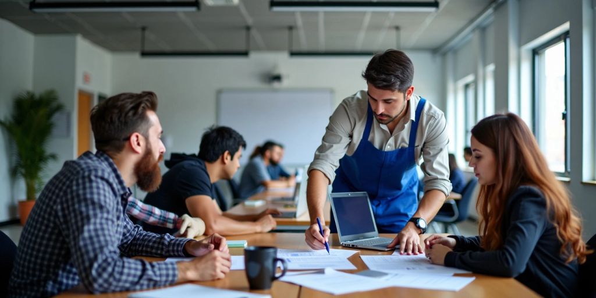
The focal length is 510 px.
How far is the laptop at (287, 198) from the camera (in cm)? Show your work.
Endpoints: (271, 202), (301, 183)
True size ≈ 31.6 cm
Apparent size = √((301 − 271)² + (202 − 183)²) = 36 px
Depth = focal length × true size / apparent size = 510 × 31.6 / 36 = 447.7 cm
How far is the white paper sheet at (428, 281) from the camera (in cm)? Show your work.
Endpoints: (382, 278), (468, 284)
True size ≈ 22.3 cm
Apparent size = √((468 − 382)² + (284 − 278)²) = 86 px
Depth = focal length × true size / apparent size = 510 × 22.3 / 86 = 132.2 cm
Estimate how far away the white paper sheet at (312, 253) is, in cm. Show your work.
Endpoints: (277, 252), (353, 253)
True size ≈ 25.8 cm
Apparent size = √((353 − 277)² + (253 − 252)²) = 76 px
Depth = focal length × true size / apparent size = 510 × 25.8 / 76 = 173.1 cm
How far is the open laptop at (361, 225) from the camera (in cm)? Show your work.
Endpoints: (338, 238), (393, 238)
True size ≈ 21.0 cm
Apparent size = 393 − 338 = 55 px
Depth = focal length × true size / apparent size = 510 × 21.0 / 55 = 194.7 cm
